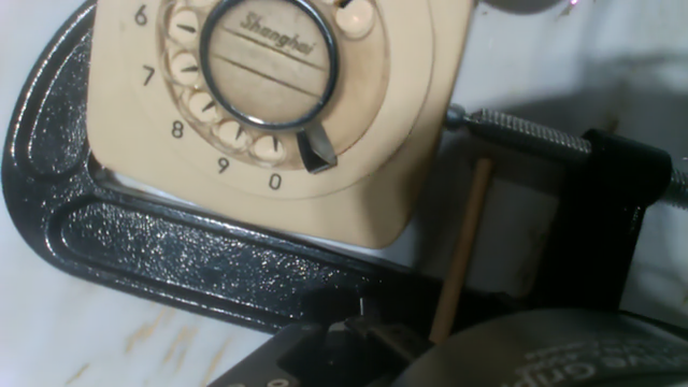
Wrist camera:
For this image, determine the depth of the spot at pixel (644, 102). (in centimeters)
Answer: Around 25.8 centimeters
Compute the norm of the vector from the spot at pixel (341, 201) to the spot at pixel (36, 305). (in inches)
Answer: Around 6.2 inches
